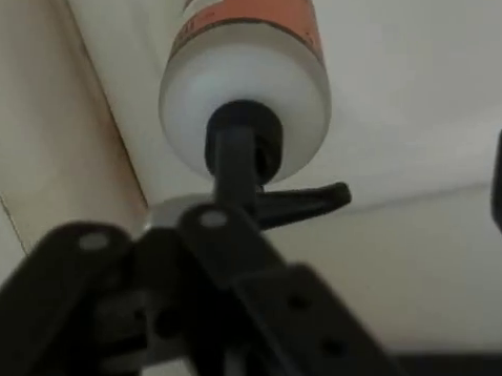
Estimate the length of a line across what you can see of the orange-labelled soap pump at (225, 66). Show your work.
Real span ~ 6.0 cm
Endpoints: (167, 62), (326, 74)
Apparent span = sqrt((326 - 167)**2 + (74 - 62)**2) = 159 px
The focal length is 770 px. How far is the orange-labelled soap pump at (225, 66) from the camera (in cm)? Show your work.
Distance = focal length * real span / apparent span = 770 * 6.0 / 159 = 29.1 cm
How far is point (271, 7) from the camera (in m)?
0.31
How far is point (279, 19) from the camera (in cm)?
30.1
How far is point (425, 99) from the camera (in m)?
0.41
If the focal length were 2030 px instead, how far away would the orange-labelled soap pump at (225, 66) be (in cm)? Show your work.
Distance = focal length * real span / apparent span = 2030 * 6.0 / 159 = 76.6 cm
